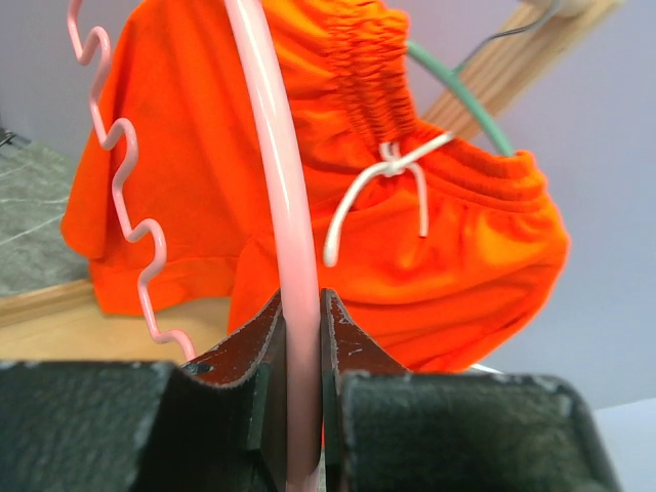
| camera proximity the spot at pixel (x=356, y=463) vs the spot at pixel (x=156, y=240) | The spot at pixel (x=356, y=463). |
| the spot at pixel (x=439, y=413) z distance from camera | 0.032 metres. |
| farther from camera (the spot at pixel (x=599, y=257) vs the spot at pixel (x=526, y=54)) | The spot at pixel (x=599, y=257). |
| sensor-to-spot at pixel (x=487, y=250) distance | 0.309 metres. |
